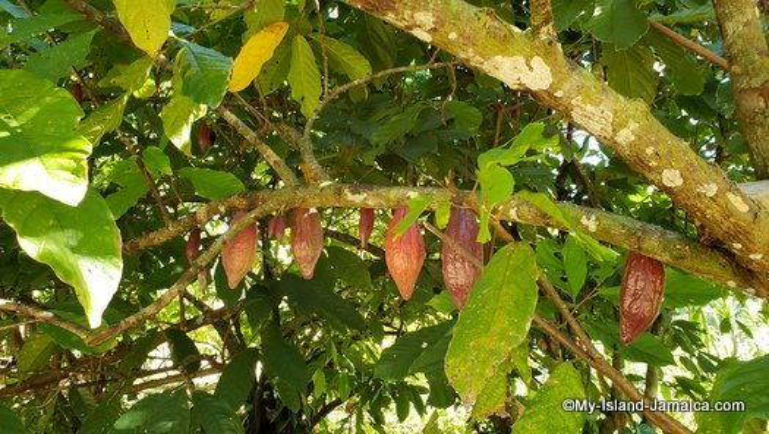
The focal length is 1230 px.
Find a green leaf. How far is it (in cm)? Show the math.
Position in the image: (492, 320)
Edge pixels: (460, 395), (526, 245)
Size in the image = √((526 − 460)² + (395 − 245)²) = 164 px
True size ≈ 24.4 cm
Depth = focal length × true size ÷ size in the image = 1230 × 24.4 ÷ 164 = 183.0 cm
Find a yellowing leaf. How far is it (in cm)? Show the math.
Position in the image: (255, 54)
Edge pixels: (230, 91), (281, 21)
Size in the image = √((281 − 230)² + (91 − 21)²) = 87 px
True size ≈ 15.9 cm
Depth = focal length × true size ÷ size in the image = 1230 × 15.9 ÷ 87 = 224.8 cm
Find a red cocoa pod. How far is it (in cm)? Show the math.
Position in the image: (459, 260)
Edge pixels: (459, 307), (463, 208)
Size in the image = √((463 − 459)² + (307 − 208)²) = 99 px
True size ≈ 16.9 cm
Depth = focal length × true size ÷ size in the image = 1230 × 16.9 ÷ 99 = 210.0 cm
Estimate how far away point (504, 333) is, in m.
1.815
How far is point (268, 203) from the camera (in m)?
2.113
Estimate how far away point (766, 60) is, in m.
2.037
